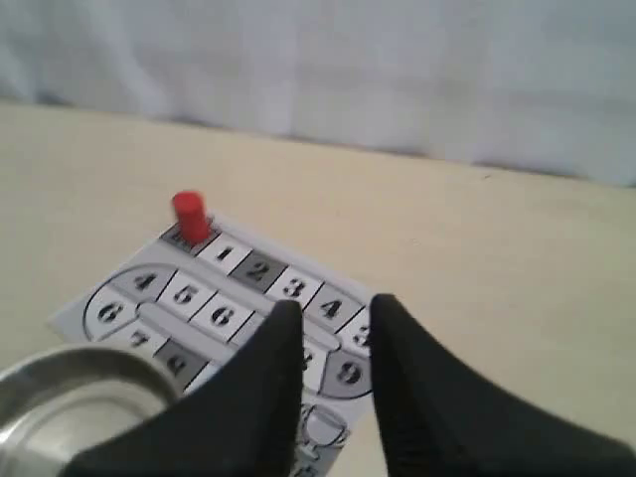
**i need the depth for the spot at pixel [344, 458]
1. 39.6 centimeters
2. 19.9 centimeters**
1

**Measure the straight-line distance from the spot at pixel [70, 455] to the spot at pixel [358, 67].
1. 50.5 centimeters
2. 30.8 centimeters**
1

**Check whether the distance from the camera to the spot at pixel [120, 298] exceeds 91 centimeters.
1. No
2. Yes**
1

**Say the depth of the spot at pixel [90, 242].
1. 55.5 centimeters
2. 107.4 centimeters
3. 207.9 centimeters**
1

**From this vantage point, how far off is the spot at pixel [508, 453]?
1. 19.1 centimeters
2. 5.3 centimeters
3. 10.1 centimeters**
2

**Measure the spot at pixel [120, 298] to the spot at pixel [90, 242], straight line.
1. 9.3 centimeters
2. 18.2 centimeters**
1

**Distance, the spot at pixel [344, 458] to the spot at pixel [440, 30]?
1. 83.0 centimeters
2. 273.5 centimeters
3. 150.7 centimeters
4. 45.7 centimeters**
4

